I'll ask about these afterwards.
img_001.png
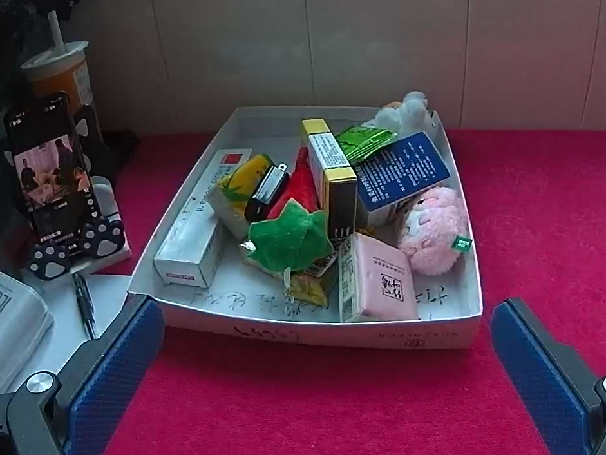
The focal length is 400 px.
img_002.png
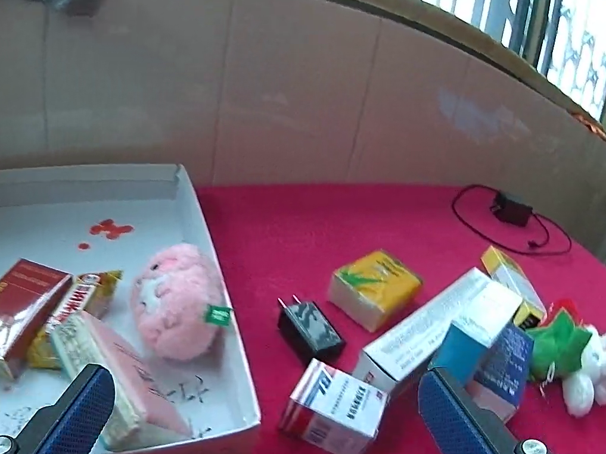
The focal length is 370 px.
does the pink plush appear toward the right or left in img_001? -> Right.
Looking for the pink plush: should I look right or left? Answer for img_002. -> Left.
